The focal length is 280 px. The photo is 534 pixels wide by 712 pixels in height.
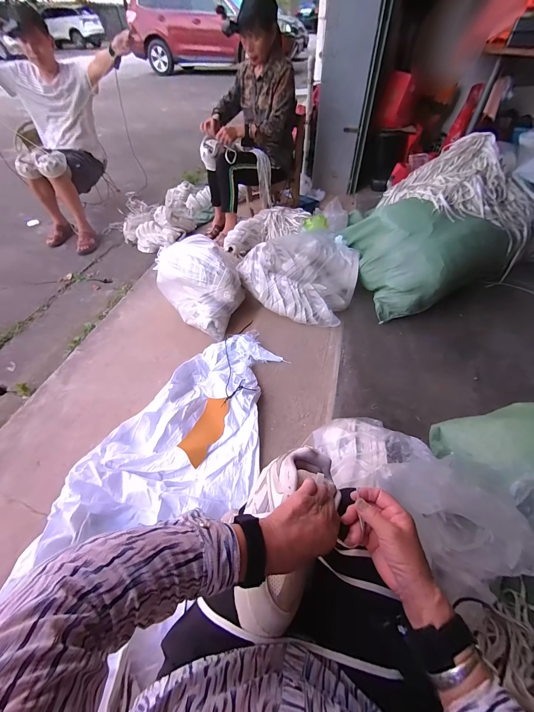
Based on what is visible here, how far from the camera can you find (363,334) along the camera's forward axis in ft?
4.24

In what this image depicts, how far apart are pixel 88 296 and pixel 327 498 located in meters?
1.78

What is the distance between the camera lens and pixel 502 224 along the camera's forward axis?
45.63 inches

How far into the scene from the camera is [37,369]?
1288 millimetres

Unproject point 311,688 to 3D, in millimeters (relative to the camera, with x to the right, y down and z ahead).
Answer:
(46, 343, 293)

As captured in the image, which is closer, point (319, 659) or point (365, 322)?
point (319, 659)

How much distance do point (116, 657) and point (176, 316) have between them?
1.23 metres

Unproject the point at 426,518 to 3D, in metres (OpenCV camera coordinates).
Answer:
(0.400, 0.406, 0.711)

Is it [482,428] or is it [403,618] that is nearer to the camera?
[403,618]

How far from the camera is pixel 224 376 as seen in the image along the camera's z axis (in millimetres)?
1066

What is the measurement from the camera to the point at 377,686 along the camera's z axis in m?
0.34

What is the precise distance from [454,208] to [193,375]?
1244 mm

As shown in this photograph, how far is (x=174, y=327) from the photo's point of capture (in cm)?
143.3

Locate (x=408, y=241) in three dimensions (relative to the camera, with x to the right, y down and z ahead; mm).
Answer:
(555, -447, 1112)

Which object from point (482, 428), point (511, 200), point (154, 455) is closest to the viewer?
point (482, 428)

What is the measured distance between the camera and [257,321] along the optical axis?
1337 mm

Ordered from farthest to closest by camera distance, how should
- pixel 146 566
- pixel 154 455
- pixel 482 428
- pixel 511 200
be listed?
pixel 511 200
pixel 154 455
pixel 482 428
pixel 146 566

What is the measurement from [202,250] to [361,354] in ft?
2.76

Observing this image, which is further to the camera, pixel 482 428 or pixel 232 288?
pixel 232 288

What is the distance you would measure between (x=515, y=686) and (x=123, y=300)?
1.86 metres

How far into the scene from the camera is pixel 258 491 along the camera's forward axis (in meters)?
0.47

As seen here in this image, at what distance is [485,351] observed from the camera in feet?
4.13

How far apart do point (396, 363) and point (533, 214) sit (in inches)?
37.46
